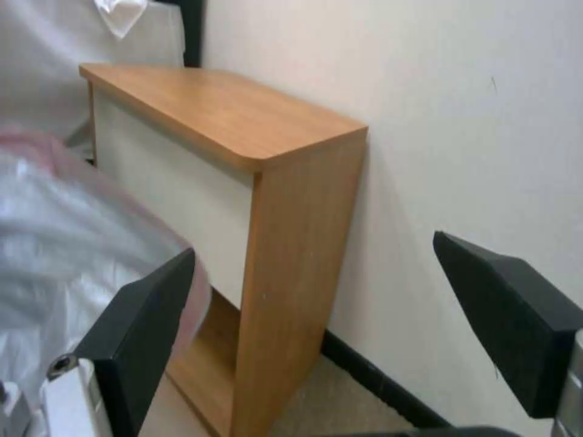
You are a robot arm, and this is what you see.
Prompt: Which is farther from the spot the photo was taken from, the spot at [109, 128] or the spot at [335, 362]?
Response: The spot at [335, 362]

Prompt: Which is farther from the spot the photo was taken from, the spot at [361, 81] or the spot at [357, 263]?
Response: The spot at [357, 263]

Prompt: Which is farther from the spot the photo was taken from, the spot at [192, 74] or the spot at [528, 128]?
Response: The spot at [192, 74]

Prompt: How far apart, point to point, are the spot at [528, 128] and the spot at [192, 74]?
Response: 59.7 cm

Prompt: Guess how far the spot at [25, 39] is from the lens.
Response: 46.4 cm

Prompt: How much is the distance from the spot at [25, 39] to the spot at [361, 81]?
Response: 56.4 cm

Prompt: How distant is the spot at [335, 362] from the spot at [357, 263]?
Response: 21.7 cm

